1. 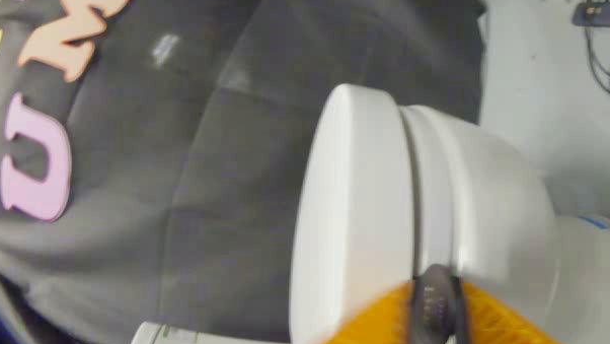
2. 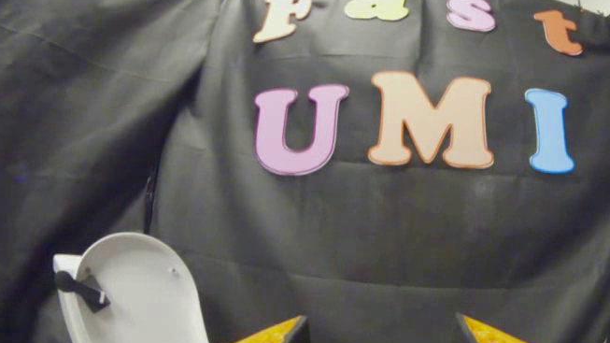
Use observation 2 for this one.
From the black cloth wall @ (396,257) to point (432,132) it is 38.2 cm.
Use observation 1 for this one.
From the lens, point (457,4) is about 87.1 cm away.
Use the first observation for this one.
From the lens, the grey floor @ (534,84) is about 55.2 cm away.
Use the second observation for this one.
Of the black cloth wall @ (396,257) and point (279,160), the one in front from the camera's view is the black cloth wall @ (396,257).
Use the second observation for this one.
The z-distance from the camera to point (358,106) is 81.5 cm.
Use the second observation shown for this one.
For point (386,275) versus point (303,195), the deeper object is point (303,195).
